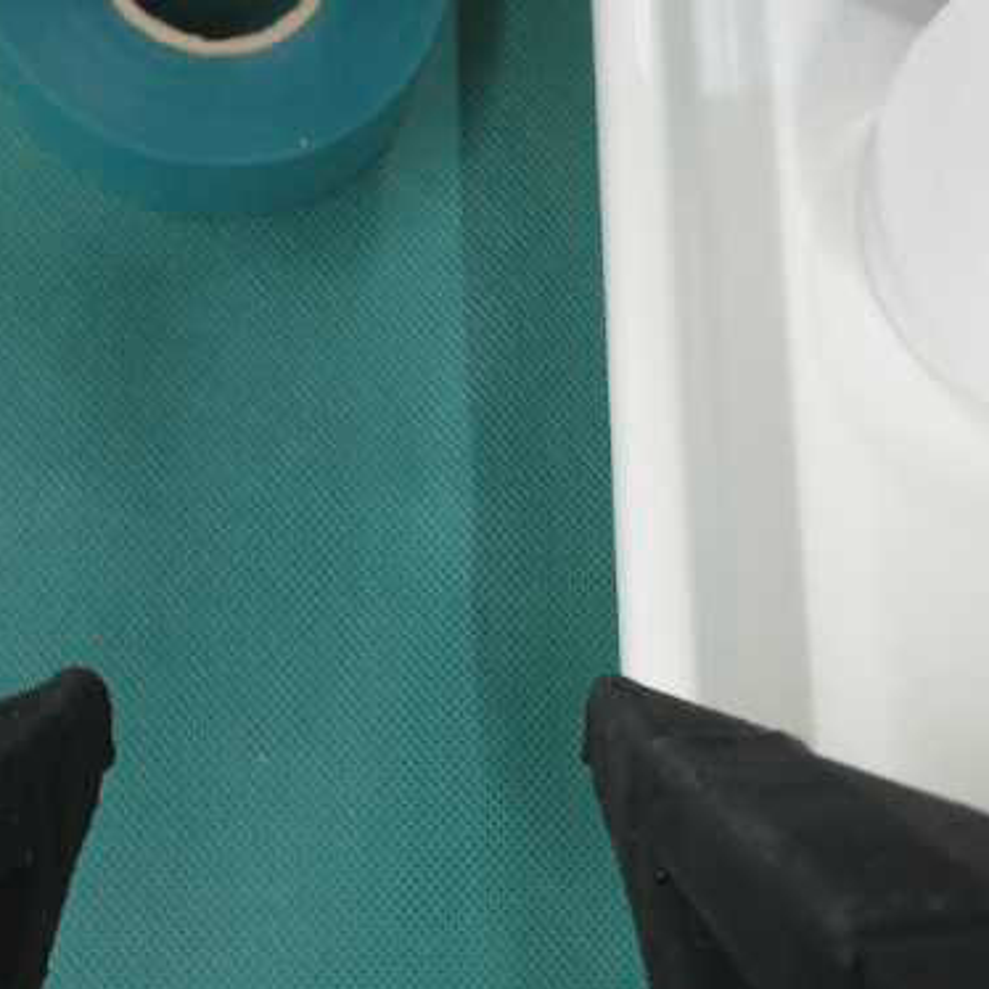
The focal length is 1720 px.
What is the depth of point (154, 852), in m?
0.253
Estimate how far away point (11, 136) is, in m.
0.272
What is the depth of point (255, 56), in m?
0.261
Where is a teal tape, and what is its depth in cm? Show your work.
Location: (244, 133)
Edge pixels: (25, 107), (400, 107)
Size in the image = 400 - 25 = 375 px
Physical size ~ 5.6 cm
Depth = focal length * physical size / size in the image = 1720 * 5.6 / 375 = 25.7 cm
